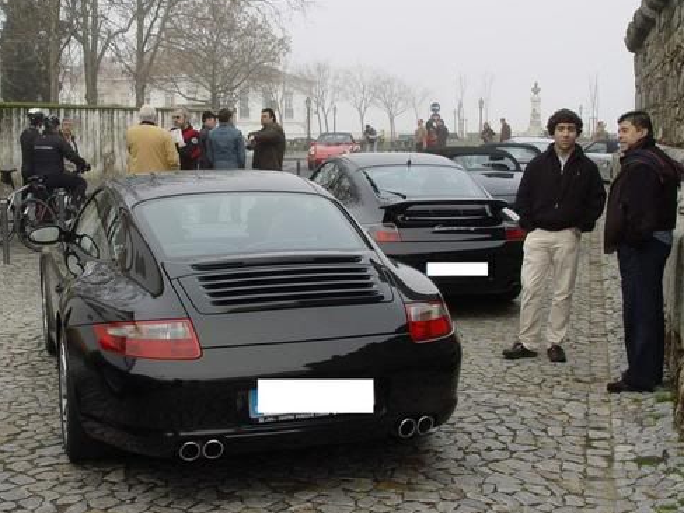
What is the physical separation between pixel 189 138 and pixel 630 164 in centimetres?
1052

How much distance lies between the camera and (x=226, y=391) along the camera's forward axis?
13.4ft

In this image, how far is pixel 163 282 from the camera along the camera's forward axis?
4490 mm

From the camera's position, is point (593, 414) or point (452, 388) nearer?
point (452, 388)

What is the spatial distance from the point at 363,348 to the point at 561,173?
311cm

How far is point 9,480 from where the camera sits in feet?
15.2

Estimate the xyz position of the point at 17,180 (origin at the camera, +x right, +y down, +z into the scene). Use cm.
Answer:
(-740, -174, 2290)

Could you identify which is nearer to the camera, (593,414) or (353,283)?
(353,283)

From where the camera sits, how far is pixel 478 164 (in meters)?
14.6

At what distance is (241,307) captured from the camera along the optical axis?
431 centimetres

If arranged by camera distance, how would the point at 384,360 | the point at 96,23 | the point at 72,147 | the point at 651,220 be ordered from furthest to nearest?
the point at 96,23
the point at 72,147
the point at 651,220
the point at 384,360

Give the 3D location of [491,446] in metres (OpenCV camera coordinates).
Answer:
(0.75, 0.95, 5.16)

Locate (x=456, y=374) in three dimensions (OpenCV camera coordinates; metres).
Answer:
(0.51, 0.53, 4.61)

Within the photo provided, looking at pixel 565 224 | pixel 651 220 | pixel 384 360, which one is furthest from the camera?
pixel 565 224

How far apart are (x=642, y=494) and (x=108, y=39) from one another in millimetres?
29717

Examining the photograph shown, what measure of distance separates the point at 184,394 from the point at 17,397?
2365 millimetres

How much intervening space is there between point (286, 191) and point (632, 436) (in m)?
2.21

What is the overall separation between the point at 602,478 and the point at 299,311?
164 cm

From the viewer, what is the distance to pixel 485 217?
8.47 m

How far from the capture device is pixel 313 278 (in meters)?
4.57

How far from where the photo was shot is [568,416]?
5713mm

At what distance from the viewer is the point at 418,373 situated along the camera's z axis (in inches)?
174
